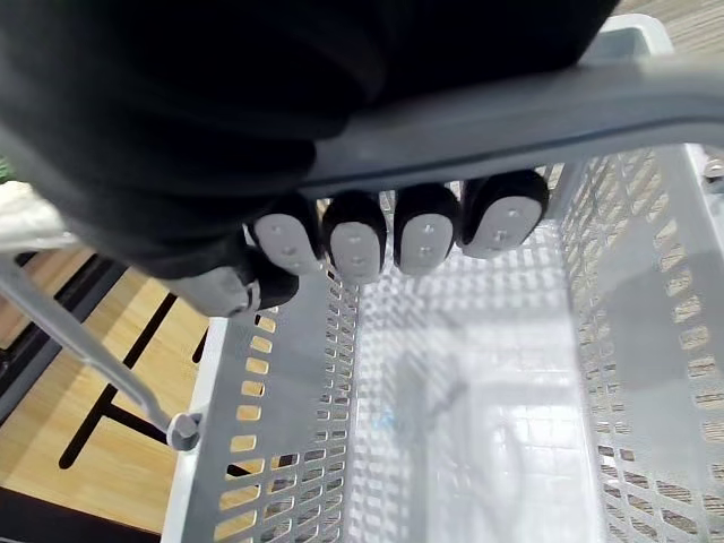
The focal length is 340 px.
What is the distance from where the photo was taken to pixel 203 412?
0.591ft

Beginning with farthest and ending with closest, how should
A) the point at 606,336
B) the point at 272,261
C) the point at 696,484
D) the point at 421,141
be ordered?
the point at 606,336, the point at 696,484, the point at 272,261, the point at 421,141

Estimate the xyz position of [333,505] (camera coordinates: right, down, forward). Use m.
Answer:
(-0.018, 0.196, 0.304)

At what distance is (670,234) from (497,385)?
198 millimetres

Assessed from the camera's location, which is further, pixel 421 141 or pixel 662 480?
pixel 662 480

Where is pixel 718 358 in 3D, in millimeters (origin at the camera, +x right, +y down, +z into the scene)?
(130, 26, 119)

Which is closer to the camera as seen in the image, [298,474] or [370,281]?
[370,281]

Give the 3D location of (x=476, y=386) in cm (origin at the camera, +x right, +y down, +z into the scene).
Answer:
(11.4, 9.4, 31.6)

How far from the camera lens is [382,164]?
0.065m

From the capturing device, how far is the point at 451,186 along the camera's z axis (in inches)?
4.19

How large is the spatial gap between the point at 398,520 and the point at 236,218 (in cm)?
33.1

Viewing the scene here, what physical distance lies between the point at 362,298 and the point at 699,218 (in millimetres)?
291

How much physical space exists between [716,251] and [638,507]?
0.515 ft

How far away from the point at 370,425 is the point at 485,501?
0.381 feet

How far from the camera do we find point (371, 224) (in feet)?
0.242

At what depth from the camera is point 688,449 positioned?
138mm

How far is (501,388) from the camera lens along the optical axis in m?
0.307

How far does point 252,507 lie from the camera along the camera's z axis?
0.680 ft

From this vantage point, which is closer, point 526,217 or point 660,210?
point 526,217

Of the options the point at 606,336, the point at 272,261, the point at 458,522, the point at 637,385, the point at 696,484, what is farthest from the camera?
the point at 458,522

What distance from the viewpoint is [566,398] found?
28.5cm

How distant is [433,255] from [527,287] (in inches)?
10.99

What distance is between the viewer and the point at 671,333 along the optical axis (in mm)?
147
